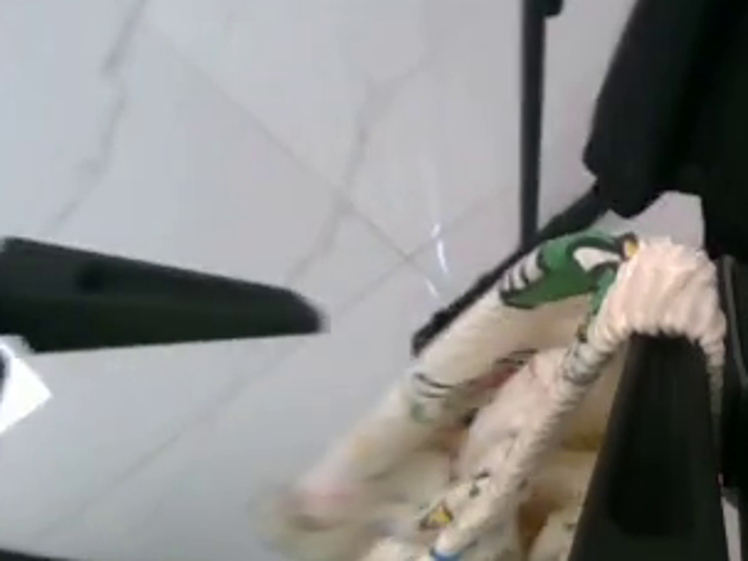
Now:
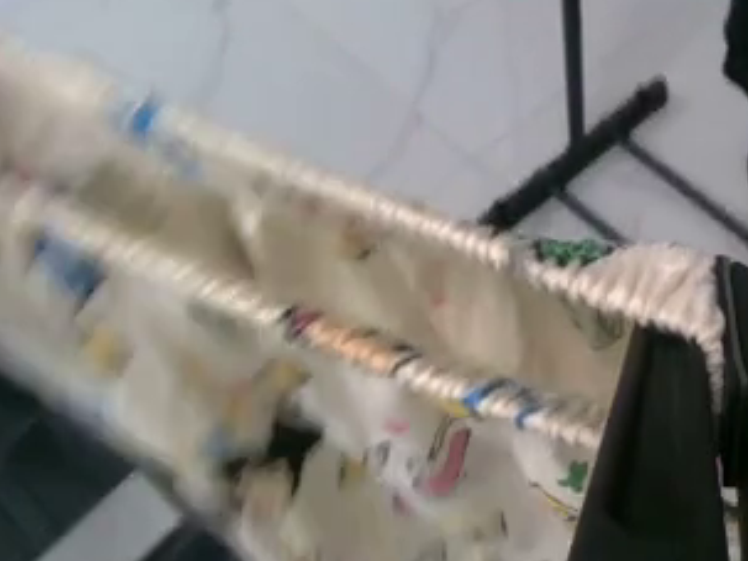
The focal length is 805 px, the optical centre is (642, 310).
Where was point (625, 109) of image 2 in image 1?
[581, 204]
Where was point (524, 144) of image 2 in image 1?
[466, 241]
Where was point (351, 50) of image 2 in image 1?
[270, 126]
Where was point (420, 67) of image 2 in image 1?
[350, 149]
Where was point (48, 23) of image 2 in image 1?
out of view
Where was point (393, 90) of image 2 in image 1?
[318, 174]
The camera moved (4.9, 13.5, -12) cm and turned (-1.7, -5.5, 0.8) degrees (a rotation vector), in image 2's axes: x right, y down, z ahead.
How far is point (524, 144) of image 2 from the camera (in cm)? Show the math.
Match in image 1: (466, 241)
Lens distortion: small
With the camera's turn undone = (466, 241) rotated by (1.7, 5.5, -0.8) degrees = (544, 220)
Parallax in y = 220 − 144 = 76 px
Pixels from centre = 220 − 310 = -90 px
Depth = (focal length × move down − pixels from centre × move ahead) ÷ parallax = (805 × 13.5 − (-90) × (-12)) ÷ 76 = (10867.5 − 1080) ÷ 76 = 9787.5 ÷ 76 = 128.8 cm
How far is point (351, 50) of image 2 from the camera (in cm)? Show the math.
Match in image 1: (270, 126)
Lens distortion: small
With the camera's turn undone = (270, 126) rotated by (1.7, 5.5, -0.8) degrees = (355, 113)
Parallax in y = 113 − 50 = 63 px
Pixels from centre = 113 − 310 = -197 px
Depth = (focal length × move down − pixels from centre × move ahead) ÷ parallax = (805 × 13.5 − (-197) × (-12)) ÷ 63 = (10867.5 − 2364) ÷ 63 = 8503.5 ÷ 63 = 135.0 cm
